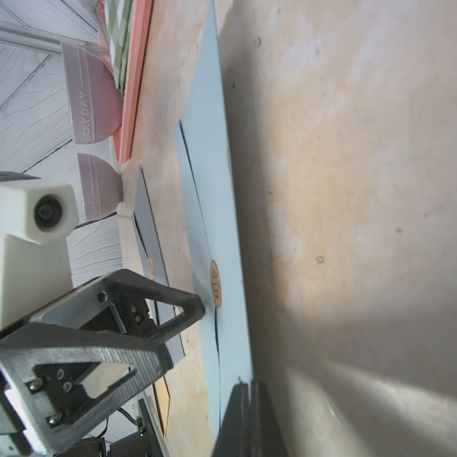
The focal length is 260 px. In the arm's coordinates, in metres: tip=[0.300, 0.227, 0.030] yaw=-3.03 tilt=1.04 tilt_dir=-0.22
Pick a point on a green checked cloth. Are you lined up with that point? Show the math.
Green checked cloth: pixel (120, 24)
Spot straight below the gripper: (291, 371)
Offset right in the image ≈ -0.210 m
Offset up in the image ≈ 0.206 m
Image right, in the arm's axes = (cos(yaw), sin(yaw)) = (cos(-3.03), sin(-3.03)) = (-0.994, -0.111)
Image up, in the arm's axes = (-sin(yaw), cos(yaw)) = (0.111, -0.994)
Move = offset right × image right + offset up × image up = -0.210 × (-0.994, -0.111) + 0.206 × (0.111, -0.994) = (0.232, -0.181) m
Target = tip + move = (0.300, 0.227) + (0.232, -0.181) = (0.532, 0.046) m
Distance to move = √(0.232² + (-0.181)²) = 0.294 m
Lined up (within 0.02 m)? 0.294 ≥ 0.02, so no
